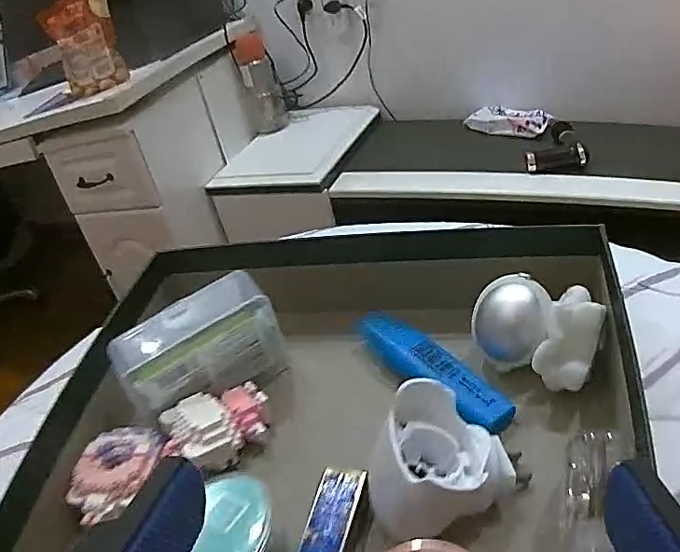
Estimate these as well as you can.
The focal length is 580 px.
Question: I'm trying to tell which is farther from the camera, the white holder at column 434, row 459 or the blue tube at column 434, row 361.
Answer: The blue tube.

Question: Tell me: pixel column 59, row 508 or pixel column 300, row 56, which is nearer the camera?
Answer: Pixel column 59, row 508.

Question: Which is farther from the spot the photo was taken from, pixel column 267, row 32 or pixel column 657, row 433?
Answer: Pixel column 267, row 32.

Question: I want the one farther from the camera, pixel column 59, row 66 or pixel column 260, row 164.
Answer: Pixel column 59, row 66.

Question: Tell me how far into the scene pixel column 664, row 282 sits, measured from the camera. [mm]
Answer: 316 mm.

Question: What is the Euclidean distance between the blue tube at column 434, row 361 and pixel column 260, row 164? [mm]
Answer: 1069 mm.

